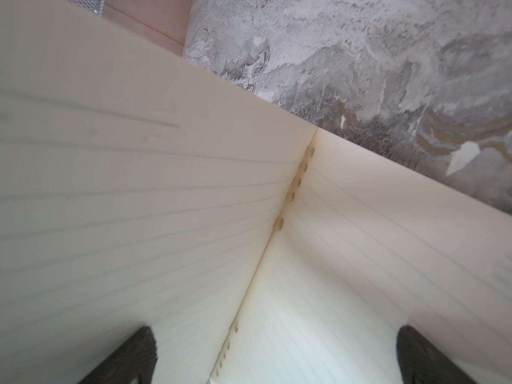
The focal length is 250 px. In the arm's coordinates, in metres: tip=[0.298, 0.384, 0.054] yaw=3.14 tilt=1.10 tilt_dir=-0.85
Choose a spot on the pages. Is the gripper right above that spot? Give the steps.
Pages: pixel (322, 288)
Spot straight below the gripper: (343, 329)
Gap right in the picture ≈ -0.010 m
Gap up in the picture ≈ 0.017 m
Picture right, in the arm's axes = (cos(yaw), sin(yaw)) = (cos(3.14), sin(3.14)) = (-1.000, 0.002)
Picture up, in the arm's axes = (-sin(yaw), cos(yaw)) = (-0.002, -1.000)
Move = gap right · picture right + gap up · picture up = -0.010 · (-1.000, 0.002) + 0.017 · (-0.002, -1.000) = (0.010, -0.017) m
New position = tip + move = (0.298, 0.384) + (0.010, -0.017) = (0.308, 0.367) m
Length of the move = √(0.010² + (-0.017)²) = 0.01972 m
Lined up (within 0.02 m)? 0.01972 < 0.02, so yes
